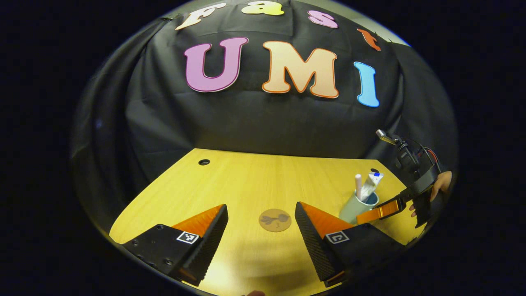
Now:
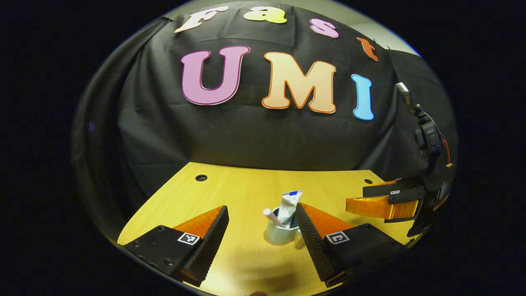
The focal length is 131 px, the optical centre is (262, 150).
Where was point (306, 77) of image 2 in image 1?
[306, 63]
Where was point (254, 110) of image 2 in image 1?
[255, 95]
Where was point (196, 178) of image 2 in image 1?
[199, 163]
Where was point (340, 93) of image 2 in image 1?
[342, 80]
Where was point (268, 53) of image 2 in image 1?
[267, 42]
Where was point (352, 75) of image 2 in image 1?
[354, 63]
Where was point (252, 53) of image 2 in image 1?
[250, 43]
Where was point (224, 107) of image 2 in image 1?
[226, 93]
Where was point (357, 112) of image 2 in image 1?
[361, 98]
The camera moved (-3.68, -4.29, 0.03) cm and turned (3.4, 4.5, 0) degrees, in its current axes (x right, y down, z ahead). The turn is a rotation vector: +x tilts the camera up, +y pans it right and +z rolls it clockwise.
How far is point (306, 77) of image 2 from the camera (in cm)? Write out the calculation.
Same point in image 1: (306, 63)
Lens distortion: too large to triangulate
Depth by eye: about 47.1 cm
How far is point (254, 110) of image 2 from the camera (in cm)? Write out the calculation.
Same point in image 1: (255, 95)
Lens distortion: too large to triangulate
Depth by eye: about 52.3 cm
